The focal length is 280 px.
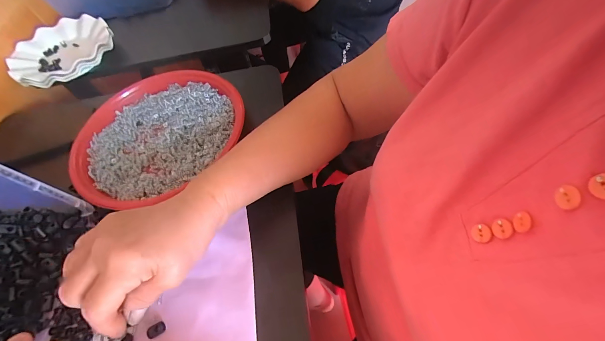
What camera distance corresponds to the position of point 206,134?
1.265ft

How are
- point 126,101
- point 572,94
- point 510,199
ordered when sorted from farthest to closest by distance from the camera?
point 126,101, point 510,199, point 572,94

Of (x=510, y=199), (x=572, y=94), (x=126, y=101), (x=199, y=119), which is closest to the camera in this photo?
(x=572, y=94)

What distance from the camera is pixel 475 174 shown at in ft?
0.607

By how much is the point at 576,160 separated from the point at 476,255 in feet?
0.255

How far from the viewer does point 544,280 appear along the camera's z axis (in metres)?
0.147

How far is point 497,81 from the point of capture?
0.181 meters

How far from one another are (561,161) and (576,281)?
0.061 m

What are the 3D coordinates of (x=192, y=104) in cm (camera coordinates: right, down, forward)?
(-16.3, -9.7, 41.0)

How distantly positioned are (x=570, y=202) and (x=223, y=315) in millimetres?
277

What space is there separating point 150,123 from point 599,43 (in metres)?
0.471

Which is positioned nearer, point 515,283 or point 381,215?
point 515,283

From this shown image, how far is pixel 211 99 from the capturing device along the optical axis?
0.418 meters

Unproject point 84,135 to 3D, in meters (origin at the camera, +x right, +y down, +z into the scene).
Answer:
(-0.314, -0.051, 0.401)

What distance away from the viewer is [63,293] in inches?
8.37

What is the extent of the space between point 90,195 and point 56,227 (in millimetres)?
47

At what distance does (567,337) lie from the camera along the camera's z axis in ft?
0.440

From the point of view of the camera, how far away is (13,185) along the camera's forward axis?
0.911 feet

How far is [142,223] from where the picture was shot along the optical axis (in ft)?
0.735

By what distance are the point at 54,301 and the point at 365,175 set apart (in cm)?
46.5

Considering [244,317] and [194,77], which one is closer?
[244,317]

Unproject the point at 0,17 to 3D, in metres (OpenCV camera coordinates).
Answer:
(-0.587, -0.297, 0.540)

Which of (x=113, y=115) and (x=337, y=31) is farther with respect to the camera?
(x=337, y=31)
